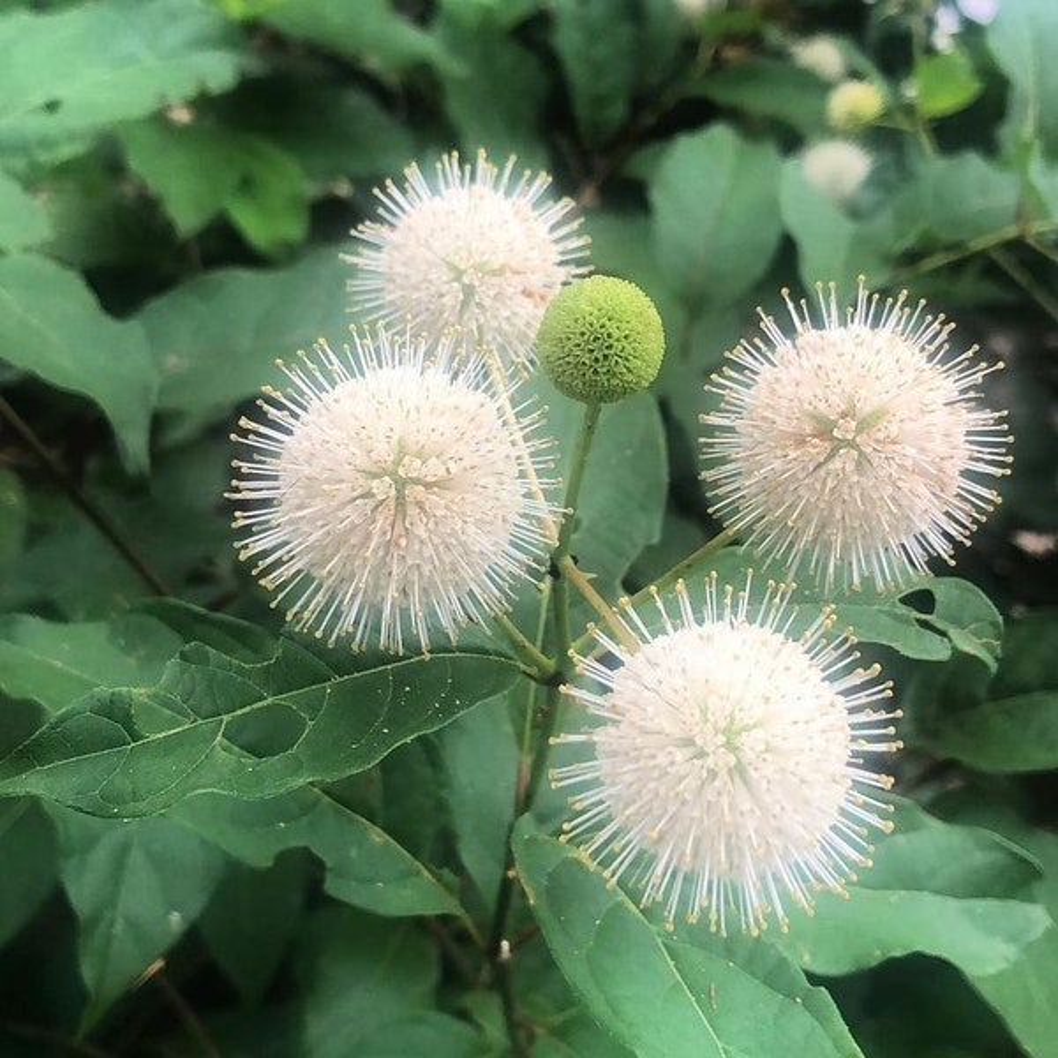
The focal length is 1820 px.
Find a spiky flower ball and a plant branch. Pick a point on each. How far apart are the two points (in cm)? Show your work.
Spiky flower ball: at (729, 757), depth ≈ 17.5 cm
Plant branch: at (669, 577), depth ≈ 18.9 cm
Gap across the image ≈ 1.7 cm
Depth gap = 18.9 - 17.5 = 1.4 cm
Straight-line distance = sqrt(gap across the image^2 + depth gap^2) = sqrt(1.7^2 + 1.4^2) = 2.2 cm
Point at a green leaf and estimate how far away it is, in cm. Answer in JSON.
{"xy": [328, 840], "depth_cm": 20.4}
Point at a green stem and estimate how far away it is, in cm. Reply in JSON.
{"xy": [536, 730], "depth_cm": 21.0}
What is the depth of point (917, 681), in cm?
25.0
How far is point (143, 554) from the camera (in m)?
0.252
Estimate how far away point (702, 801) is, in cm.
17.4
